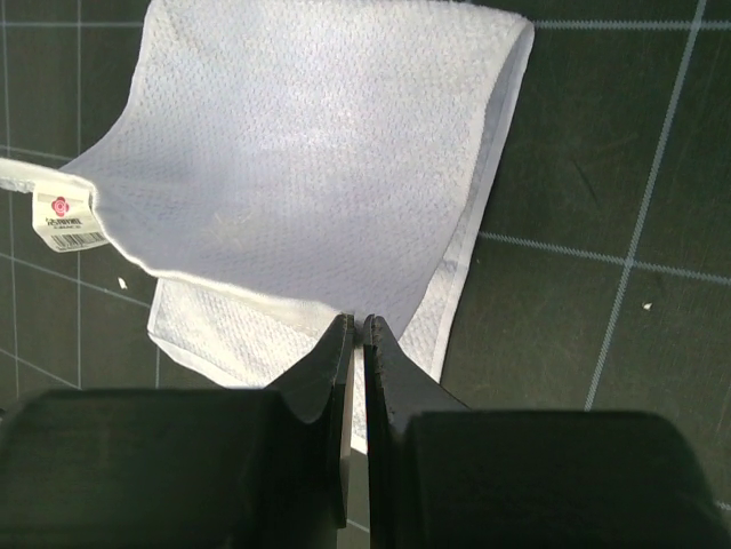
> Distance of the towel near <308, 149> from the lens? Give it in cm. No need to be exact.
26
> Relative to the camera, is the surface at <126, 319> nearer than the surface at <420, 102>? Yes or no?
No
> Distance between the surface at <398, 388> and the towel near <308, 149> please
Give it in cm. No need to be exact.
20
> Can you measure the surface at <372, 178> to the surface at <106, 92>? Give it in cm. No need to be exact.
26
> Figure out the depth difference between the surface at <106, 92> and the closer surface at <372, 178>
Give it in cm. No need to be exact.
11
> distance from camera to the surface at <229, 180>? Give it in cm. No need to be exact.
26
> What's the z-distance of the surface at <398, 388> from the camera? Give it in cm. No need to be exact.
8
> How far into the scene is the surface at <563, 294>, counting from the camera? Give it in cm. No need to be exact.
24
